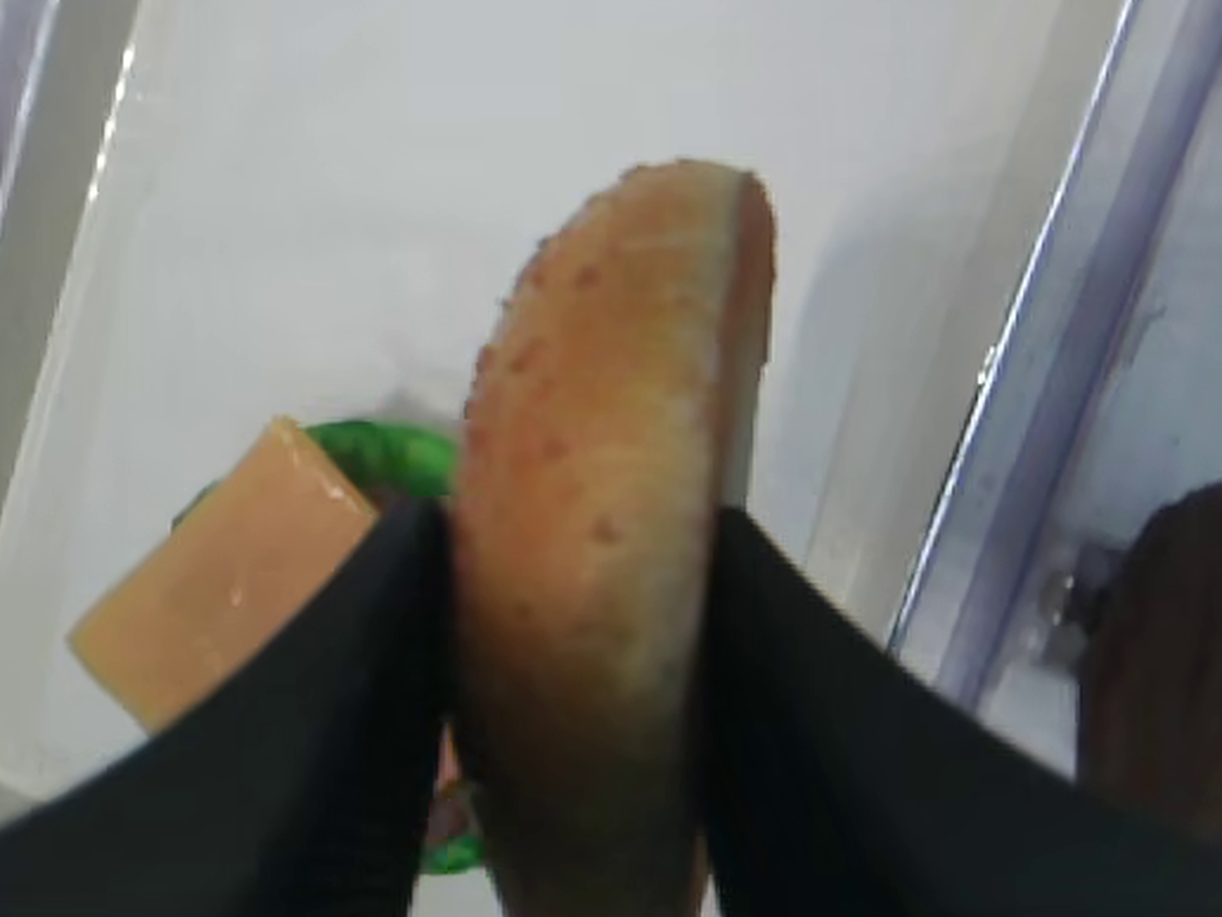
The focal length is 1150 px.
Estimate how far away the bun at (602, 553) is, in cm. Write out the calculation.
Real size ~ 2.3 cm
Edge pixels: (454, 535), (706, 567)
Apparent size = sqrt((706 - 454)**2 + (567 - 535)**2) = 254 px
Depth = focal length * real size / apparent size = 1150 * 2.3 / 254 = 10.4 cm
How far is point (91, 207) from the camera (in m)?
0.33
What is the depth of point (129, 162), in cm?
32.5
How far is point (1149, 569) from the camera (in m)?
0.26
